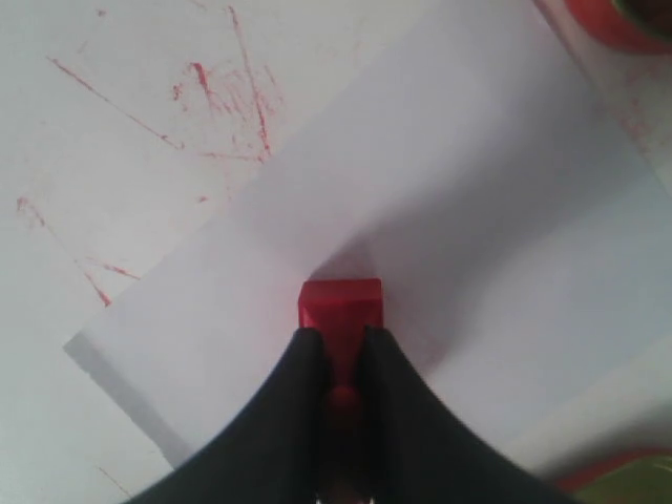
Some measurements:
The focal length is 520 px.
Depth comparison between the spot at (239, 436) and the spot at (462, 161): which is farther? Answer in a sentence.
The spot at (462, 161) is the more distant one.
How far off is the spot at (381, 326) from whoever took this picture, in centimeters? Answer in a sentence.
It's about 11.7 centimetres away.
am i right that the spot at (294, 414) is further from camera than the spot at (65, 56)
Reply YES or NO.
NO.
What's the z-distance of the spot at (551, 144) from the camera, in centimeters? Tell me briefly.
Maybe 13.4 centimetres.
Where along the depth axis is the spot at (439, 355), counting from the camera, in centimeters? Answer in a sentence.
Its depth is about 14.7 centimetres.
Length of the straight line joining the spot at (65, 56) and the spot at (381, 326), in centimeters? Answer in a sentence.
The distance is about 10.3 centimetres.
Tell me how far it is between the spot at (439, 355) and the spot at (551, 144). (in centimeters) Answer in a sentence.
It's about 6.5 centimetres.
